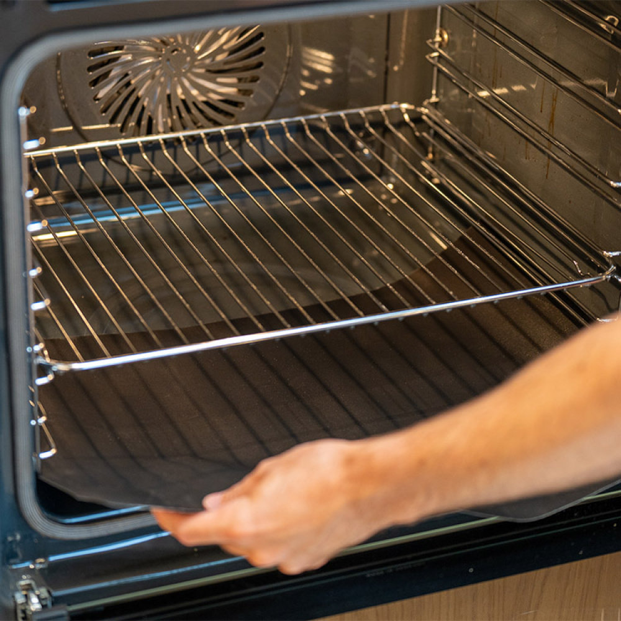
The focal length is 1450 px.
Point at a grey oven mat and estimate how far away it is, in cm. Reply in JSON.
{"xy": [282, 398], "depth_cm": 117.6}
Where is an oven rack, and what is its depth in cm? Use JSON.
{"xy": [274, 239], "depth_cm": 140.4}
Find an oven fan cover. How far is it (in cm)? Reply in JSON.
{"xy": [174, 82], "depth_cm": 137.9}
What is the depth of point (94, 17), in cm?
89.1
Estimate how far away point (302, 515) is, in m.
0.978
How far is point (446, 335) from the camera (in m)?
1.264
